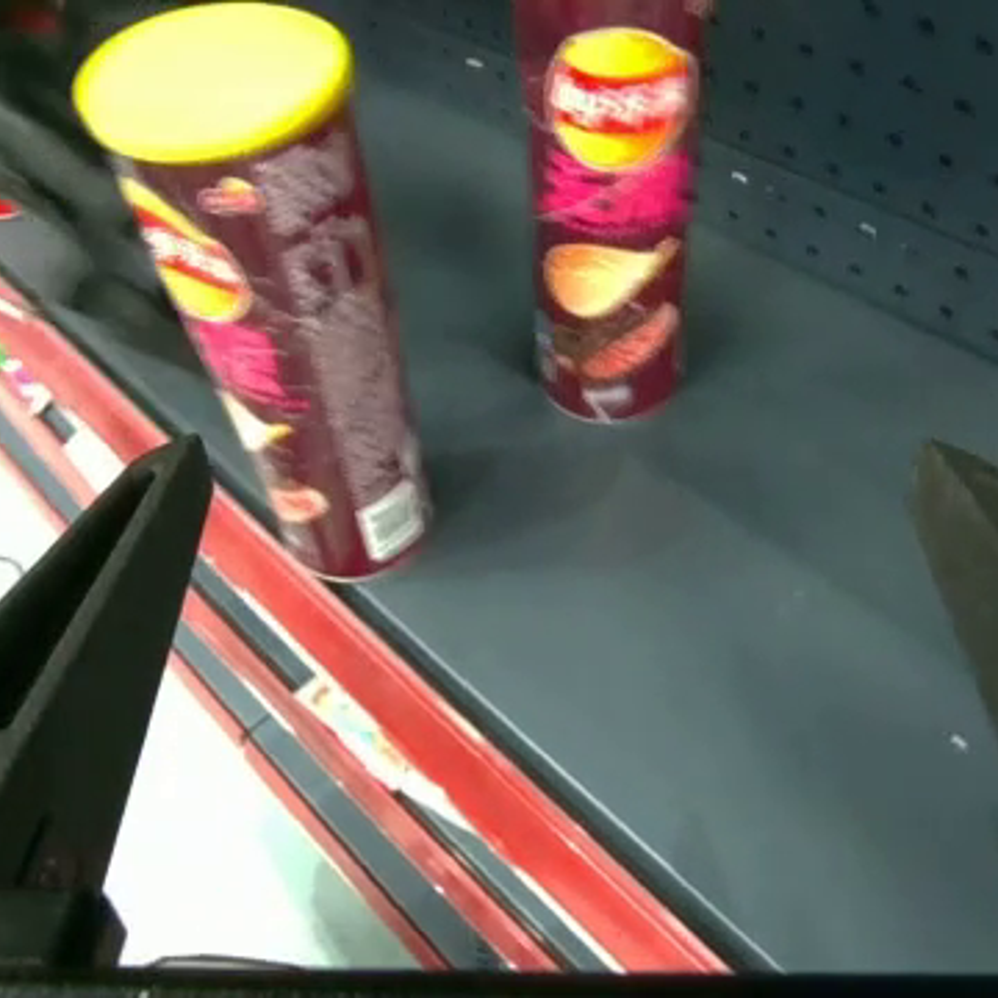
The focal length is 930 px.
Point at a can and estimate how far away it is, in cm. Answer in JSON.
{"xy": [608, 51], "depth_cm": 29.1}
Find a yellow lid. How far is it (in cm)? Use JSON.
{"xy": [220, 79], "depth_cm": 23.9}
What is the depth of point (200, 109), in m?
0.23
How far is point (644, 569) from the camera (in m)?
0.38
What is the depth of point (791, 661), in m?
0.35
